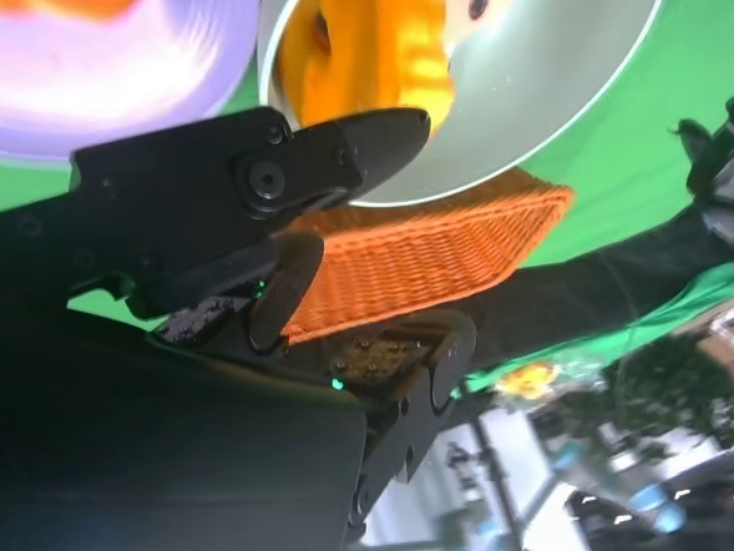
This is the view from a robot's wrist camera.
How far from the basket at (x=430, y=249) is the roll at (x=362, y=51)? Answer in inches. No need to be exact.
Answer: 15 in
Straight-line distance, the surface at (x=307, y=40) to the bowl at (x=555, y=95)? Answer in inches. No need to be exact.
Answer: 6 in
farther from camera: the bowl at (x=555, y=95) than the basket at (x=430, y=249)? (yes/no)
Answer: no
is the roll at (x=362, y=51) closer than 5 in to the camera
(yes/no)
Answer: no
How far into the scene is the surface at (x=425, y=261), counting from the camera? Answer in inches. No need to be exact.
Answer: 21 in
The surface at (x=307, y=40) or the surface at (x=51, y=176), farther from camera?
Answer: the surface at (x=51, y=176)
Could you check if the surface at (x=481, y=306) is closer to the camera than 20 in? (yes/no)
Answer: no
Which is further into the scene, the surface at (x=46, y=173) or the surface at (x=441, y=498)?
Answer: the surface at (x=441, y=498)
